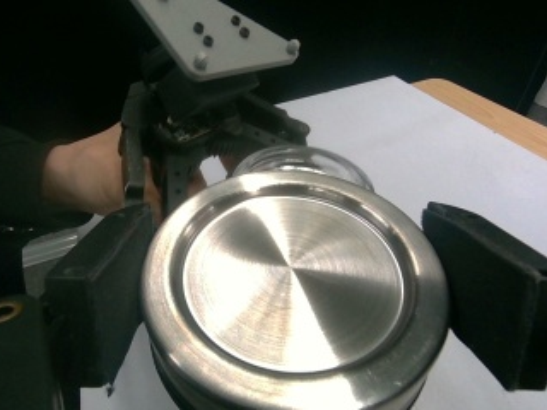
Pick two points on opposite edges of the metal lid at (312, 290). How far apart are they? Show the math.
Physical size ≈ 6.3 cm
Edge pixels: (142, 290), (445, 290)
Size in pixels = 445 - 142 = 303 px
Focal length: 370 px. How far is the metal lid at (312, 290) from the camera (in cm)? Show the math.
Depth = focal length × physical size / size in pixels = 370 × 6.3 / 303 = 7.7 cm
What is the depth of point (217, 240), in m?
0.086
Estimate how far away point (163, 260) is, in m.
0.080
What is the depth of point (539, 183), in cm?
38.4
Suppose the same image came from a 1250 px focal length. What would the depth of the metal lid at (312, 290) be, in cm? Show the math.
Depth = focal length × physical size / size in pixels = 1250 × 6.3 / 303 = 26.0 cm
